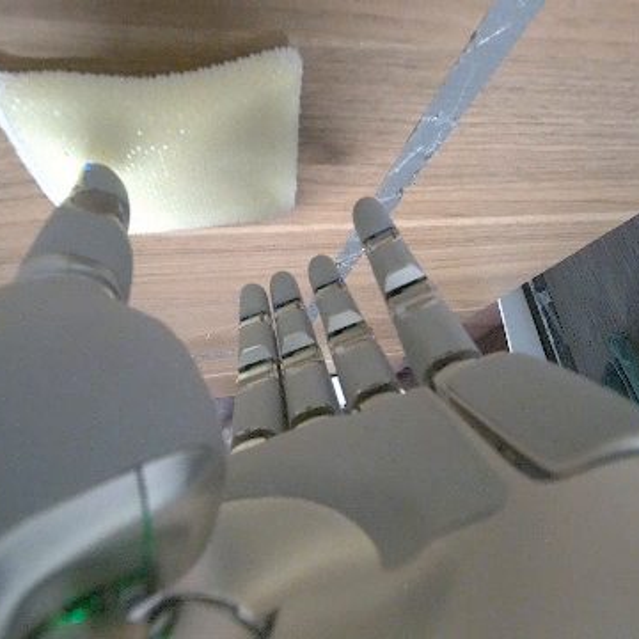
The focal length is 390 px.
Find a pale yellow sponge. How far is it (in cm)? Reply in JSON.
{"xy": [192, 132], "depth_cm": 14.1}
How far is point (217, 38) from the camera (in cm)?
12.6
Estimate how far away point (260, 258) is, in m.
0.260
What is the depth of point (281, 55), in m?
0.131
